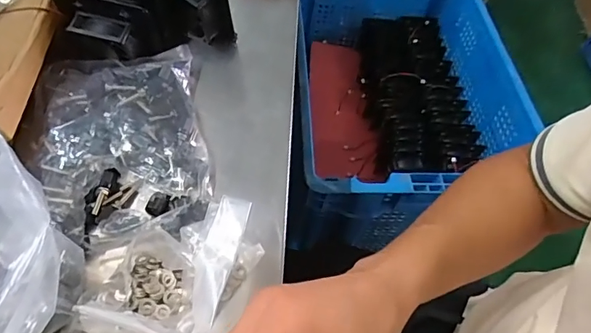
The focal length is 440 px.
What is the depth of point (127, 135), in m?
0.385
